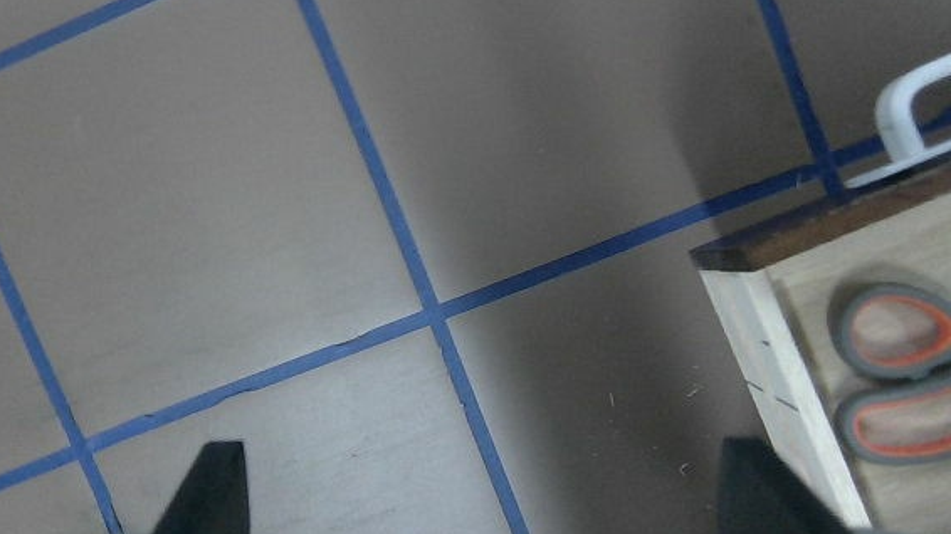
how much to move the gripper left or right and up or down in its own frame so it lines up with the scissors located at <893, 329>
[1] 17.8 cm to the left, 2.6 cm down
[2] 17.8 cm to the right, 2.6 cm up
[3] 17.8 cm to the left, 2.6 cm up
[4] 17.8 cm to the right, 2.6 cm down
4

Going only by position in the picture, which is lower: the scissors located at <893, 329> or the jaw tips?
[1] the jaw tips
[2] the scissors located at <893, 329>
1

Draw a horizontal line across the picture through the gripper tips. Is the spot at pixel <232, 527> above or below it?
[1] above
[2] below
2

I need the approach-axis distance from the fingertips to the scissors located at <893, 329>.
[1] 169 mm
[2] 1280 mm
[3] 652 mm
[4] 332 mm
1

